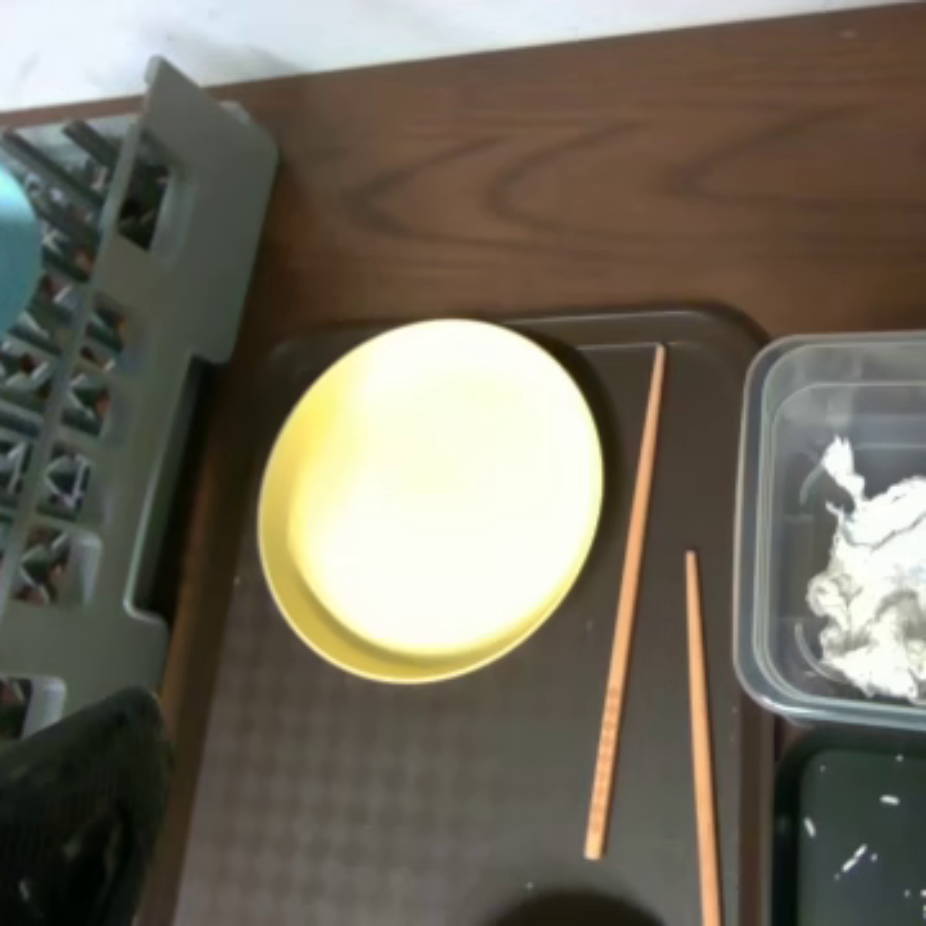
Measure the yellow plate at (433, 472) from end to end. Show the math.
Real size ≈ 18.6 cm
Edges: (429, 322), (429, 680)
Size in pixels = 680 - 322 = 358 px
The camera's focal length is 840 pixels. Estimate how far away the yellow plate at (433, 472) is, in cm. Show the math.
Depth = focal length * real size / size in pixels = 840 * 18.6 / 358 = 43.6 cm
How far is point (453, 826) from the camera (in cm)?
37.9
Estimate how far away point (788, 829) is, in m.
0.34
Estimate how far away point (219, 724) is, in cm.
42.7
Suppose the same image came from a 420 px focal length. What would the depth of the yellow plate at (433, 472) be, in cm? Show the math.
Depth = focal length * real size / size in pixels = 420 * 18.6 / 358 = 21.8 cm
